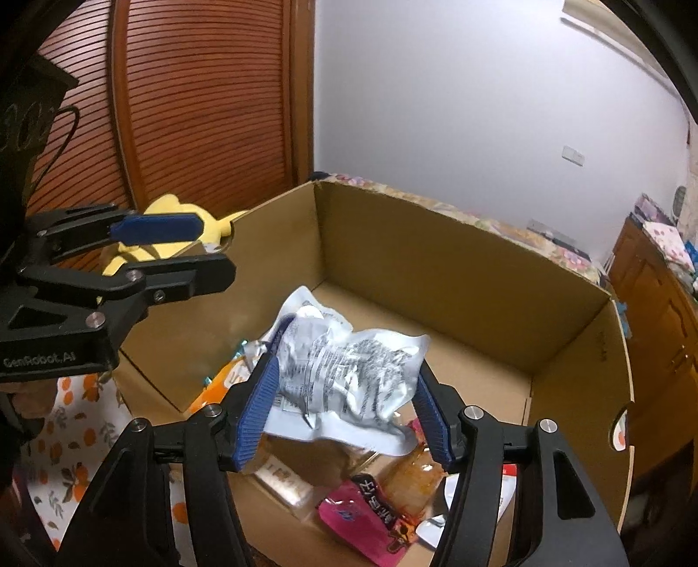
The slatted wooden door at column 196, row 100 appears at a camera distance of 59.3 centimeters.
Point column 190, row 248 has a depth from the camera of 16.8 centimeters.
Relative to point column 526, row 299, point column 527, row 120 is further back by 95.6 centimeters.
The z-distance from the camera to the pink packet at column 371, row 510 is 12.9 centimeters.
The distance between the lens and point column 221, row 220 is 66.1 centimeters.
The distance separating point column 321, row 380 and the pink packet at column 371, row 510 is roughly 11.0 centimeters.
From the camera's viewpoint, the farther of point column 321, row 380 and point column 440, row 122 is point column 440, row 122.
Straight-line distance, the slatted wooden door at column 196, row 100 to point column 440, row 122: 152.9 centimeters.
